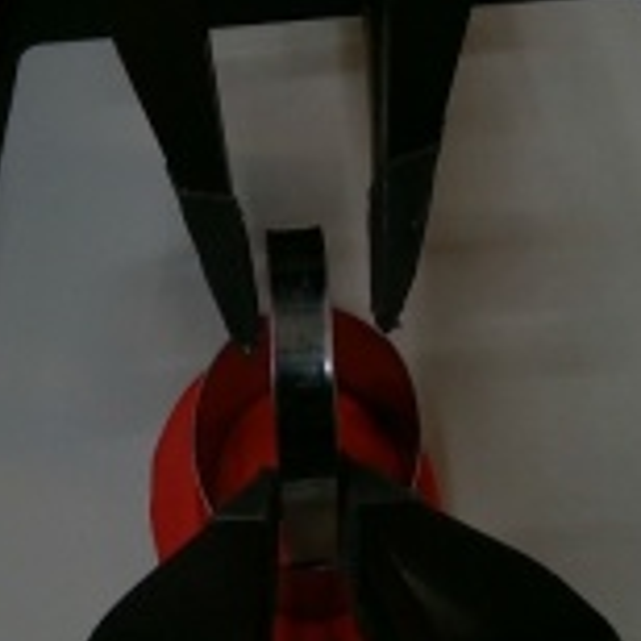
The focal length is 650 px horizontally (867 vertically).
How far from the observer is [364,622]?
12.1cm

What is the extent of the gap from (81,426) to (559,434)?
140 millimetres

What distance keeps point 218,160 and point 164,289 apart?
78mm

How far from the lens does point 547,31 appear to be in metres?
0.269

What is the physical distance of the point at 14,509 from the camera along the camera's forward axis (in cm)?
17.7

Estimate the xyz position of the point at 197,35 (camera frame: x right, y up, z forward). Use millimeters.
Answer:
(-25, 43, 134)

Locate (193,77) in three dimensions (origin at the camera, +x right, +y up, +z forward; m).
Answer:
(-0.026, 0.037, 0.137)

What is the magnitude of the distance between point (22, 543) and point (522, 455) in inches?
5.56

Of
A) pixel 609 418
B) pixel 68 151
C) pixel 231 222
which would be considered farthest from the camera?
pixel 68 151

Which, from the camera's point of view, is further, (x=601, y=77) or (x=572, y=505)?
(x=601, y=77)

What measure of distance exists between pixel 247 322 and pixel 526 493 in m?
0.086

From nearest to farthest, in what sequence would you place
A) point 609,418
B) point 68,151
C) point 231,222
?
point 231,222, point 609,418, point 68,151

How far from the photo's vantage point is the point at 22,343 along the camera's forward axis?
0.662 feet

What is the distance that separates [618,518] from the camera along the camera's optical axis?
6.98 inches

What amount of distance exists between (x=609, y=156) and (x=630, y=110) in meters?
0.022

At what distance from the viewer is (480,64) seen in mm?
261

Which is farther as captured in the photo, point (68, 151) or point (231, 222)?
point (68, 151)

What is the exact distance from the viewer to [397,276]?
15.6 cm

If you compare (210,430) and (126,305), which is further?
(126,305)

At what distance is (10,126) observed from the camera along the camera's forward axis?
0.807 feet

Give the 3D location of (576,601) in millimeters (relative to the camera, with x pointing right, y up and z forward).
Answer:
(32, -27, 81)

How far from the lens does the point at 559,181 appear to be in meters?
0.233
